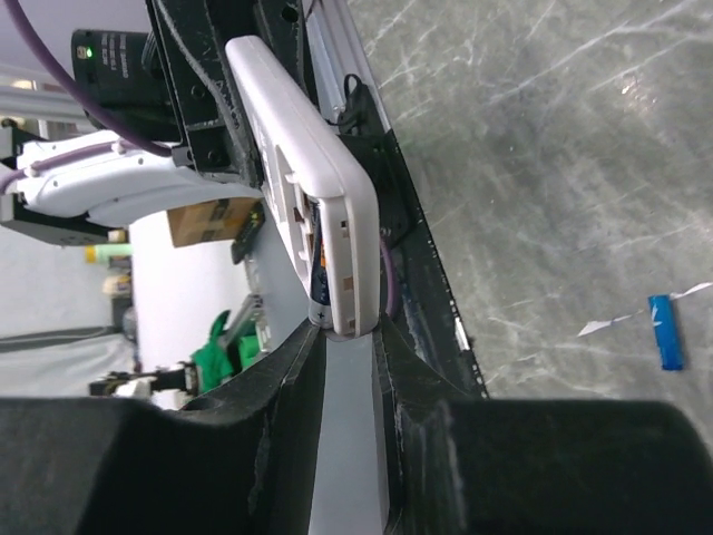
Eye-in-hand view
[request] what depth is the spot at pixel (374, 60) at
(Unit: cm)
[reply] 50.4 cm.
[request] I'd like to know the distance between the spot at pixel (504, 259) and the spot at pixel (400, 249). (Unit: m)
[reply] 0.137 m.
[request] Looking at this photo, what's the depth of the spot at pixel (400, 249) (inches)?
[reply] 18.5 in.
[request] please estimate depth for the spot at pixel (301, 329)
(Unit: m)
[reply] 0.123 m.
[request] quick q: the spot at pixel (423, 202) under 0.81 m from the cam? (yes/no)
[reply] Yes.
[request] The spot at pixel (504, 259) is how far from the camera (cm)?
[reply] 35.5 cm.
